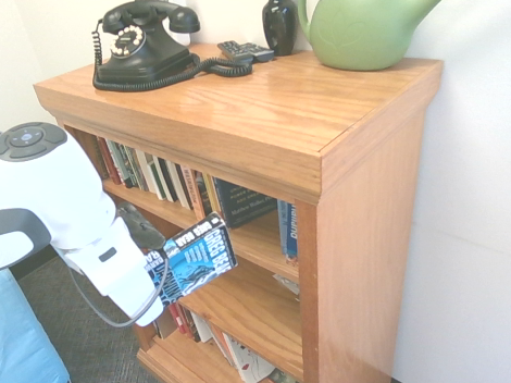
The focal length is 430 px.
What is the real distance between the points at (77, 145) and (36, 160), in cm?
4.5
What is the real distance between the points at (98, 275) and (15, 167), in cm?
15.0
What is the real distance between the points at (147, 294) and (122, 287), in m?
0.031
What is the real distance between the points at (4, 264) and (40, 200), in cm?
8.1
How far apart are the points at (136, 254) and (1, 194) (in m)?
0.156
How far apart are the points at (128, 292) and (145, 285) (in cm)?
2.0
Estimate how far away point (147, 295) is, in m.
0.511
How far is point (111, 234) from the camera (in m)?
0.504
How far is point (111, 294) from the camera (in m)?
0.495
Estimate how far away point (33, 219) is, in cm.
43.2
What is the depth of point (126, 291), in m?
0.498
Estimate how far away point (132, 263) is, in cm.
49.0
